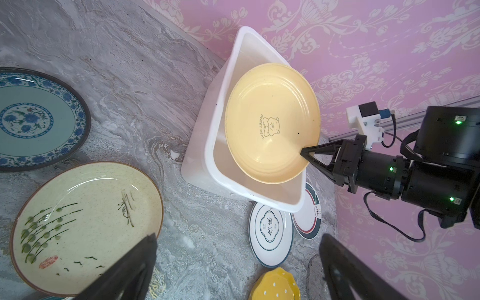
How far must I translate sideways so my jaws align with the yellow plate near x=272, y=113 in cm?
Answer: Looks like 7 cm to the right.
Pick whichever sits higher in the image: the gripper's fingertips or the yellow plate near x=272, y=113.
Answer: The yellow plate near x=272, y=113 is higher in the image.
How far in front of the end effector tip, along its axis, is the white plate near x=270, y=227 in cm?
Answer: 28 cm more.
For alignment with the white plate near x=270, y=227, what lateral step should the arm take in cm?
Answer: It comes to 10 cm to the right.
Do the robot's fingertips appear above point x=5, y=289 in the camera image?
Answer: Yes.
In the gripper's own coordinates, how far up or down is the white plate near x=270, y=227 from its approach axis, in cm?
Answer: You'd move 33 cm down.
